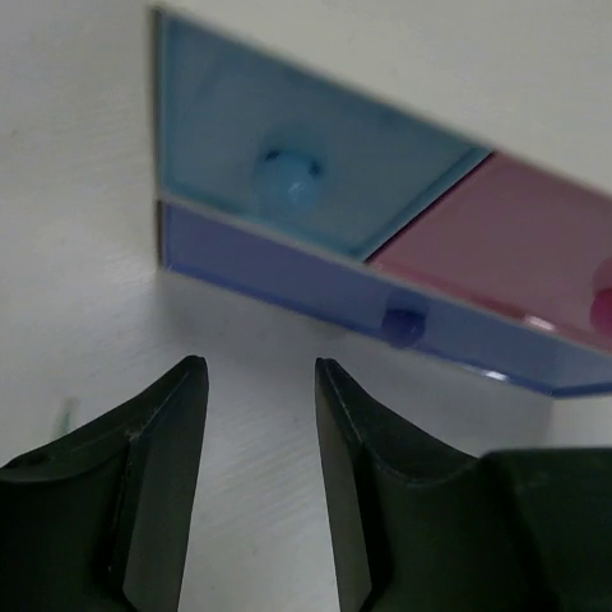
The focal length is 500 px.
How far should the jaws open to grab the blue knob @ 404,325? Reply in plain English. Edge to edge, the blue knob @ 404,325 spans 1.9 centimetres.
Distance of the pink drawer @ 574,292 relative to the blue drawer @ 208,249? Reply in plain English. In the real scene, the blue drawer @ 208,249 and the pink drawer @ 574,292 are separated by 13.6 centimetres, point to point.
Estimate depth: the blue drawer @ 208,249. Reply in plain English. The blue drawer @ 208,249 has a depth from the camera of 21.1 centimetres.
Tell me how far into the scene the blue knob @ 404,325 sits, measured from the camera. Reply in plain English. The blue knob @ 404,325 lies at roughly 21.8 centimetres from the camera.
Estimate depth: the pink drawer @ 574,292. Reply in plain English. The distance between the lens and the pink drawer @ 574,292 is 15.3 centimetres.
